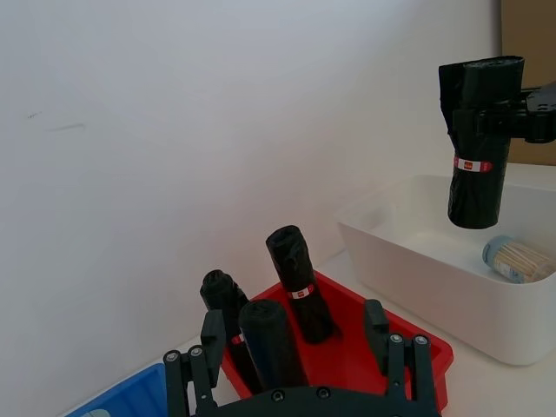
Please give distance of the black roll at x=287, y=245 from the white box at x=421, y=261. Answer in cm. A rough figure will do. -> Best guess: 15 cm.
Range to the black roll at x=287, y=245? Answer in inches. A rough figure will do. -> Maybe 16 in.
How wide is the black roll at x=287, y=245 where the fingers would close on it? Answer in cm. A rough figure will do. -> I'd say 4 cm.
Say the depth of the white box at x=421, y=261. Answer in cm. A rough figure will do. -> I'd estimate 38 cm.
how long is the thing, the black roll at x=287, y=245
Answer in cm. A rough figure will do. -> It comes to about 16 cm.
